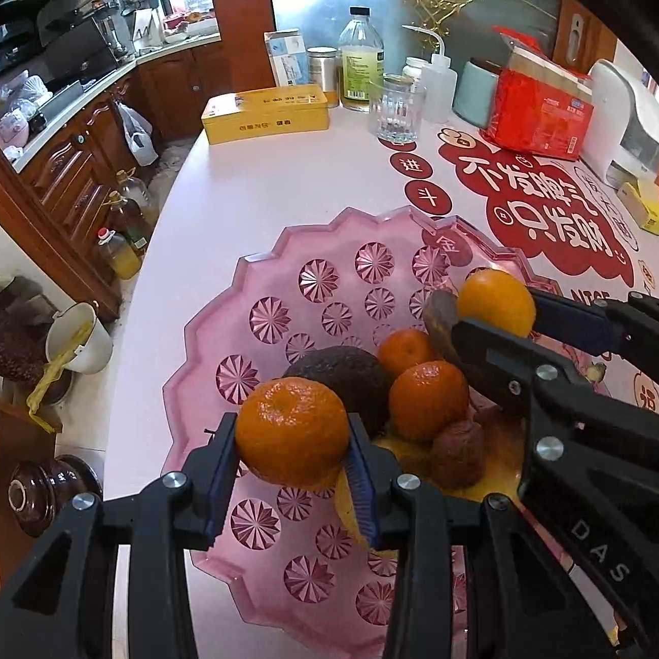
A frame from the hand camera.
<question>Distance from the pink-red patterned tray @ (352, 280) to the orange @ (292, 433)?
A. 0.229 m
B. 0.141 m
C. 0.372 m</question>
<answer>B</answer>
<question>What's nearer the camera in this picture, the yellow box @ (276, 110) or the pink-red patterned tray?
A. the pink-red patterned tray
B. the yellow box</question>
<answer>A</answer>
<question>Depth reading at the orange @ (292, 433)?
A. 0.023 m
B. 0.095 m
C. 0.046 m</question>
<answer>B</answer>
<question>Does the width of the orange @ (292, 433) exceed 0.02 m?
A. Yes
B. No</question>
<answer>A</answer>
